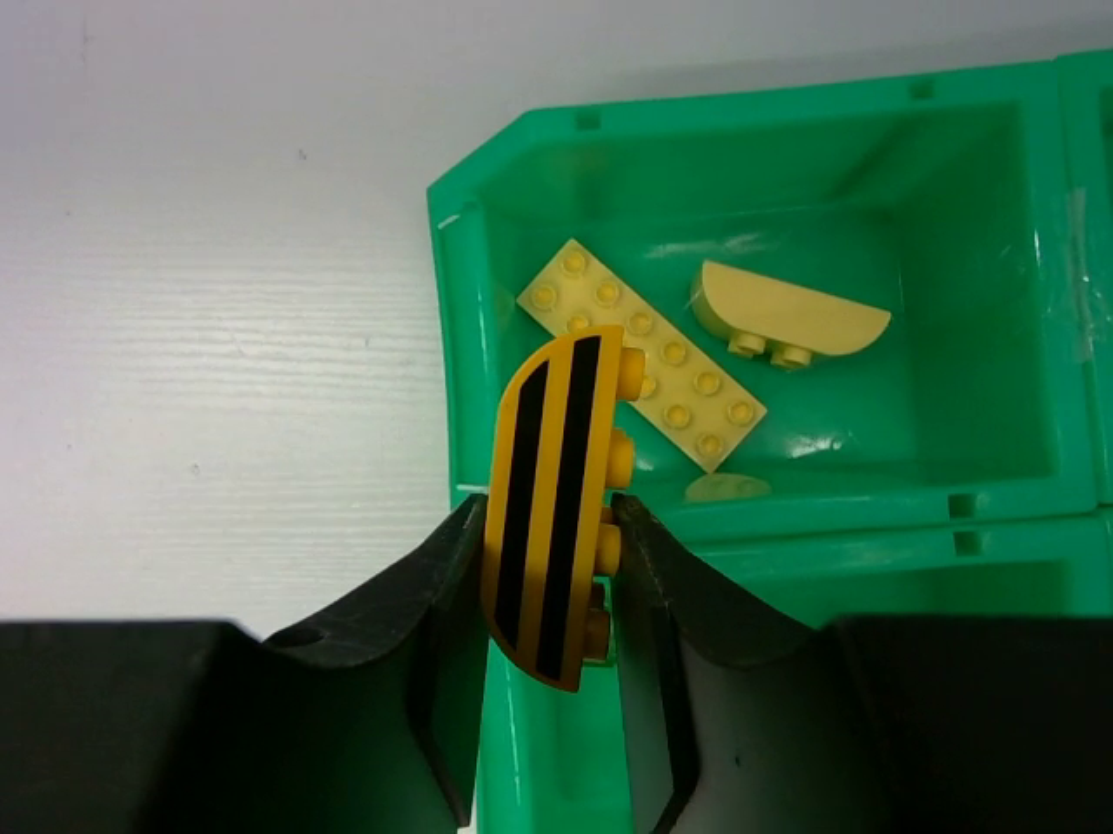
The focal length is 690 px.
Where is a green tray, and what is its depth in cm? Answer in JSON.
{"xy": [901, 195], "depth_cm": 23.7}
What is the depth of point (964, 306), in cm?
21.0
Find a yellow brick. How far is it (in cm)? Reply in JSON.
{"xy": [698, 407], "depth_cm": 24.5}
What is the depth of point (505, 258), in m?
0.234
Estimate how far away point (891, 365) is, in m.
0.250
